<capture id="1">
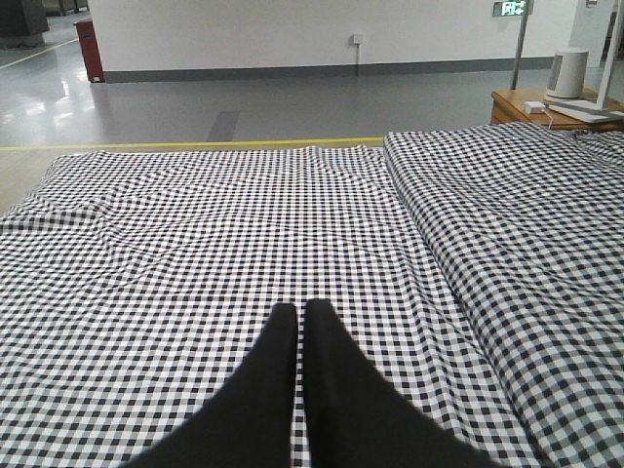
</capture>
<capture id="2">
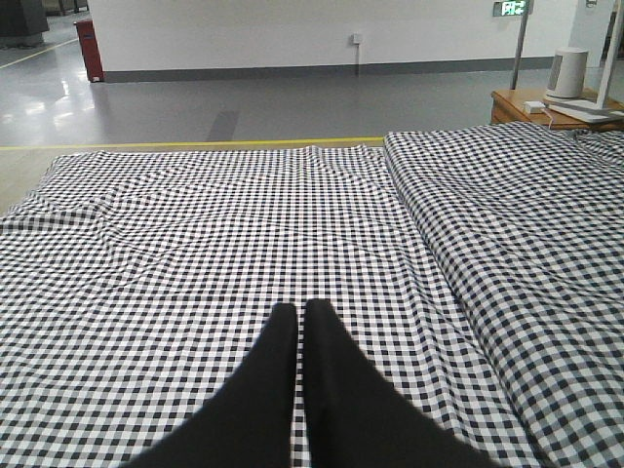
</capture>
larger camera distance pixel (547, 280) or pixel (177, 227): pixel (177, 227)
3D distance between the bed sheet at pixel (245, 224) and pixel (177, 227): 6.0 in
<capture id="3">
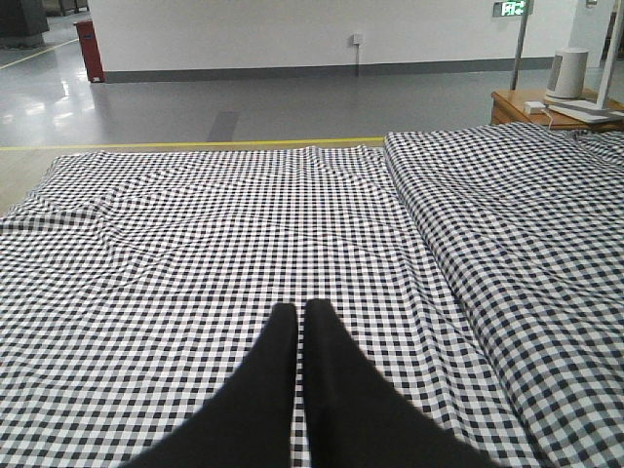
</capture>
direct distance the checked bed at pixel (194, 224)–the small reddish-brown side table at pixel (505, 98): 56.8 in
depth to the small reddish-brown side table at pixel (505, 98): 77.0 in
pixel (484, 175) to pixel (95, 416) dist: 36.5 in
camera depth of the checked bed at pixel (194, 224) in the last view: 43.8 in
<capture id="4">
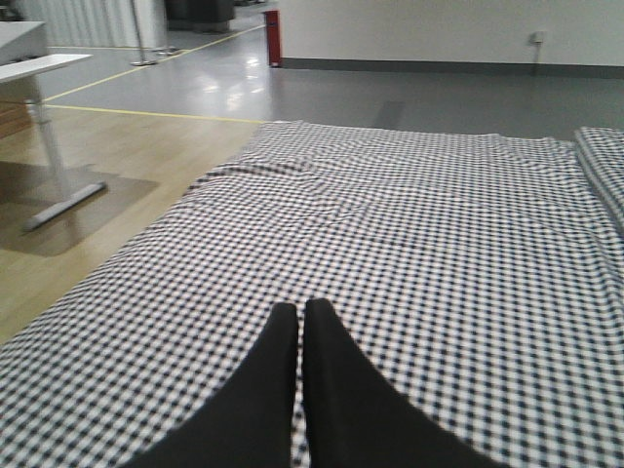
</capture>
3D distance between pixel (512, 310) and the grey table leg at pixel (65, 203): 84.5 in
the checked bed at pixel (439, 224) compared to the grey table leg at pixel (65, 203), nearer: the checked bed
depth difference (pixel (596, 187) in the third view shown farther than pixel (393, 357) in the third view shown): 11.3 in
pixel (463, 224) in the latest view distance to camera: 42.2 in
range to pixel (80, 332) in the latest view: 31.4 in
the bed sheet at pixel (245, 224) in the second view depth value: 43.5 in
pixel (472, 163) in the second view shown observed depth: 47.2 in
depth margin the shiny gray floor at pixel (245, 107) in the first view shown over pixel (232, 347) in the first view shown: 123.0 in
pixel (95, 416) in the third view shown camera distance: 25.4 in
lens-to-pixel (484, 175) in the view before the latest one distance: 44.8 in
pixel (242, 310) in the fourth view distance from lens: 30.9 in
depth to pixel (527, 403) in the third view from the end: 23.4 in
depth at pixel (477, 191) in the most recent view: 48.0 in
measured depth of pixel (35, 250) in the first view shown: 40.7 in
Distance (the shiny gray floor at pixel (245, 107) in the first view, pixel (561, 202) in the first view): 124.7 in
